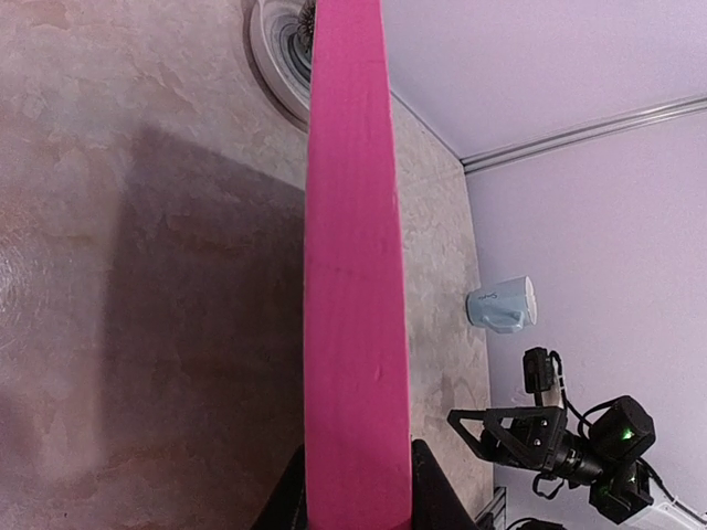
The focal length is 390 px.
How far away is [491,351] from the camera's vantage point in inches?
30.97

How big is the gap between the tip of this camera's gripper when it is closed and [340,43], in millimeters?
114

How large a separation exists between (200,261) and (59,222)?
0.102m

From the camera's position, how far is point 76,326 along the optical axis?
176 mm

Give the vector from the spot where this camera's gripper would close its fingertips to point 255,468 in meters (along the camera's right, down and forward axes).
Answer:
(-0.073, 0.097, 0.159)

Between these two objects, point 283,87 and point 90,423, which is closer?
point 90,423

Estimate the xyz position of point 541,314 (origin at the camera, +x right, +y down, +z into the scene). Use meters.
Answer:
(0.386, 0.100, 0.738)

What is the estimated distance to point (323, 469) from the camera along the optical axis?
6.7cm

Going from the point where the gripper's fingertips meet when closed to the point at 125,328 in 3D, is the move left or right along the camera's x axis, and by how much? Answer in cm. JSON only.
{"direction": "left", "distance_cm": 13.6}

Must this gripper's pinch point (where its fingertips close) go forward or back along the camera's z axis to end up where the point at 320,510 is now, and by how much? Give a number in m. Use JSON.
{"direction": "back", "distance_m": 0.030}

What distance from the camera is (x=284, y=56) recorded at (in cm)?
35.5

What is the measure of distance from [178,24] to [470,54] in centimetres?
44.6

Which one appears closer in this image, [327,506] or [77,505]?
[327,506]

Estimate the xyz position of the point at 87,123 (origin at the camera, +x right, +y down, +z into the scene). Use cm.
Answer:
(-16.9, -9.0, 19.6)

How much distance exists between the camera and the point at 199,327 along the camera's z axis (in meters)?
0.244

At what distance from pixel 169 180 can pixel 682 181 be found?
34.47 inches

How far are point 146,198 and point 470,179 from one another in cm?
79.4

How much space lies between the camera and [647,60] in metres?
0.487

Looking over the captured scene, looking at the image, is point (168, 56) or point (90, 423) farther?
point (168, 56)

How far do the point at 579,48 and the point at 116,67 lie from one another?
640 millimetres

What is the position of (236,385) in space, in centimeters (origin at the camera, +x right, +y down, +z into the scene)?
(-8.3, 8.5, 25.8)

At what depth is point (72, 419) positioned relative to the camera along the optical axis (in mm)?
161

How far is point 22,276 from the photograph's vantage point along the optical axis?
6.05 inches

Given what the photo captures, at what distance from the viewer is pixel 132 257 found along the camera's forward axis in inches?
8.38

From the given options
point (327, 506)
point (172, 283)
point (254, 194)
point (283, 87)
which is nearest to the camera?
point (327, 506)

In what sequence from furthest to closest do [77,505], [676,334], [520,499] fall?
1. [520,499]
2. [676,334]
3. [77,505]

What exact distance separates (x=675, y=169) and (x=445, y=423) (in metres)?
0.687
